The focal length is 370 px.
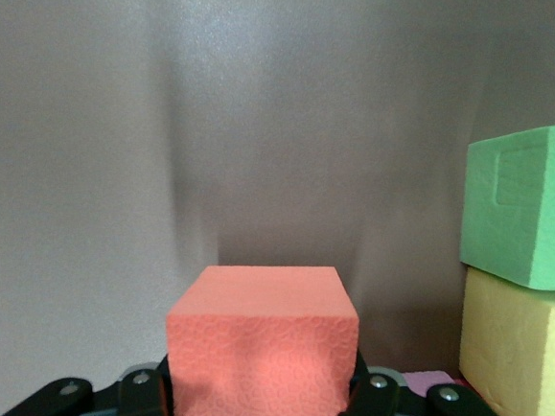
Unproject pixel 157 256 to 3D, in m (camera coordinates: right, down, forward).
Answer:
(-0.060, 0.024, 0.187)

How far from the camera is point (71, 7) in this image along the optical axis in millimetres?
176

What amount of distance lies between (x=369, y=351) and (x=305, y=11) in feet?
0.566

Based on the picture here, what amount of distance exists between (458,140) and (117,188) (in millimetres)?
170

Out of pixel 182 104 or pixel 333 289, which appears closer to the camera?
pixel 333 289

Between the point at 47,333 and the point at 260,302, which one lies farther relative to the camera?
the point at 47,333

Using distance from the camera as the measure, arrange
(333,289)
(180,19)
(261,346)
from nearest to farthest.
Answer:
(261,346) → (333,289) → (180,19)

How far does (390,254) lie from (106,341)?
15.2cm

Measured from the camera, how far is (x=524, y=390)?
0.455 ft

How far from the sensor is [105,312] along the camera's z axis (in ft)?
0.621

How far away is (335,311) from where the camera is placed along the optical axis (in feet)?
0.383

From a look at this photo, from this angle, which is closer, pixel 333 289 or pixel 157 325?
pixel 333 289

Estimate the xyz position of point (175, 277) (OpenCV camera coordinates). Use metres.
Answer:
(-0.051, 0.035, 0.188)

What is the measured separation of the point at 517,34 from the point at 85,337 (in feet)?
0.863

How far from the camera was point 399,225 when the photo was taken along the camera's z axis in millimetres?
186

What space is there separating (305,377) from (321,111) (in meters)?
0.120

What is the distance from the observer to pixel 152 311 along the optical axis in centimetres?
18.9

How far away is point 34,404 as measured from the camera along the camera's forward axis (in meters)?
0.101

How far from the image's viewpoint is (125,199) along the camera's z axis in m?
0.184

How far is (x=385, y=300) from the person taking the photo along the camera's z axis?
0.189 metres

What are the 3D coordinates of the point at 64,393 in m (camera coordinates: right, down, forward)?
(-0.060, 0.052, 0.105)

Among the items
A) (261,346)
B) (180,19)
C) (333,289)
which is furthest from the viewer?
(180,19)

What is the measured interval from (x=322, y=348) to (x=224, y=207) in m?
0.093
